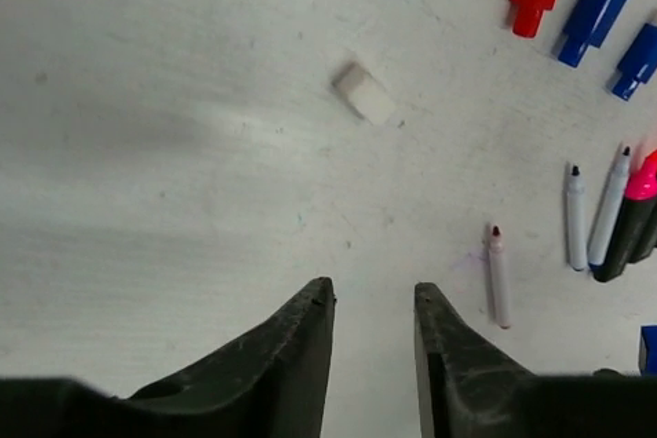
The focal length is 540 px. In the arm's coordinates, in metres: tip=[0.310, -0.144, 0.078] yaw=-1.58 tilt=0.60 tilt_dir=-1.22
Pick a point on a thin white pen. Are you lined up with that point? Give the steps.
Thin white pen: pixel (495, 244)
Spot straight below the gripper: (280, 183)
Offset right in the image ≈ 0.105 m
Offset up in the image ≈ -0.071 m
Image right, in the arm's axes = (cos(yaw), sin(yaw)) = (cos(-1.58), sin(-1.58)) = (-0.009, -1.000)
Image up, in the arm's axes = (-sin(yaw), cos(yaw)) = (1.000, -0.009)
Move = offset right × image right + offset up × image up = 0.105 × (-0.009, -1.000) + (-0.071) × (1.000, -0.009) = (-0.072, -0.104) m
New position = tip + move = (0.310, -0.144) + (-0.072, -0.104) = (0.238, -0.248) m
Length of the move = √((-0.072)² + (-0.104)²) = 0.126 m
Lined up (within 0.02 m)? 0.126 ≥ 0.02, so no
